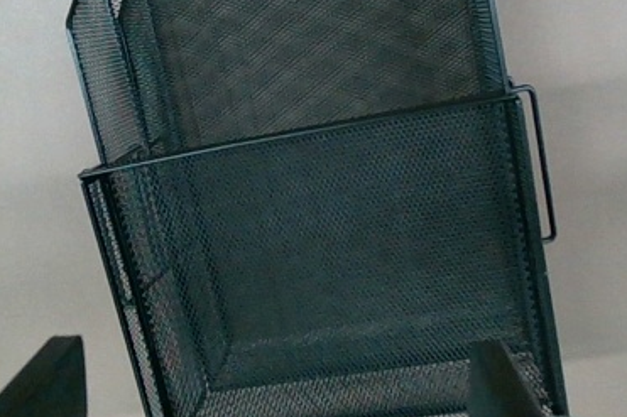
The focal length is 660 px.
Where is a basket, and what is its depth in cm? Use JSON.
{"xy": [313, 193], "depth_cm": 51.3}
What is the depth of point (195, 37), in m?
0.504
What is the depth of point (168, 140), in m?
0.505
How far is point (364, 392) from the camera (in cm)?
43.4
